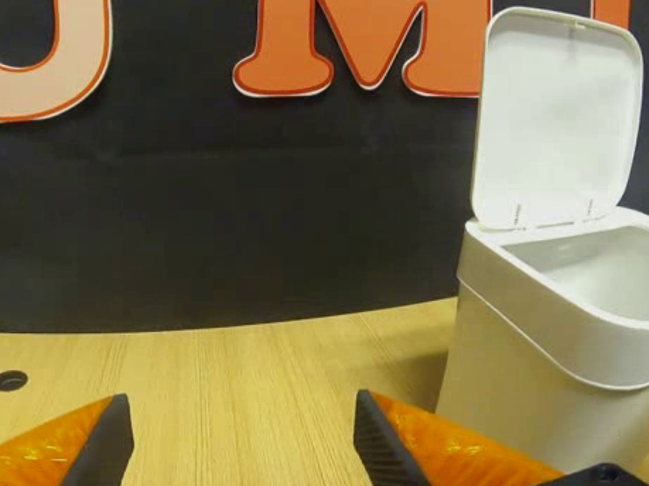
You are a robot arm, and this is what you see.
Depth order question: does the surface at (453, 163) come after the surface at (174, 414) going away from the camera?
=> yes
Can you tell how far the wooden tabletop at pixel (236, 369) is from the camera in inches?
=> From the viewpoint of this photo, the wooden tabletop at pixel (236, 369) is 23.6 inches away.
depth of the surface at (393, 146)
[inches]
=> The distance from the camera to the surface at (393, 146) is 22.8 inches.
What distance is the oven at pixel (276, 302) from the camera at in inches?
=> I don't see an oven.
